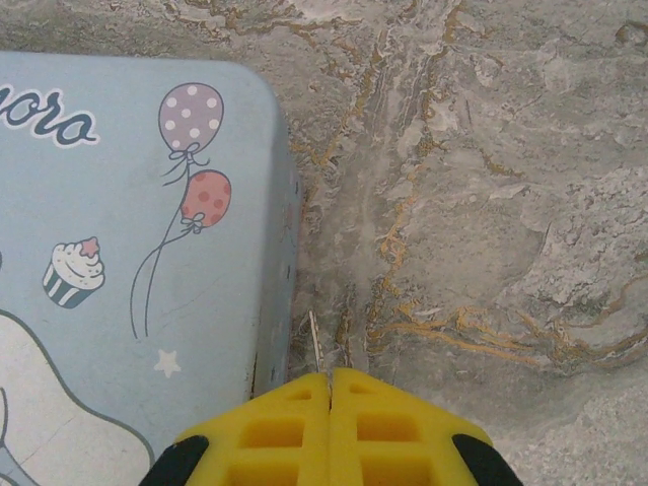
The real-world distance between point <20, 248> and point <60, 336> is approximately 0.022 m.
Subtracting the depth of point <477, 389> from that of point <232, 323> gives -0.068 m.
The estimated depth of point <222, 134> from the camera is 0.089 m.
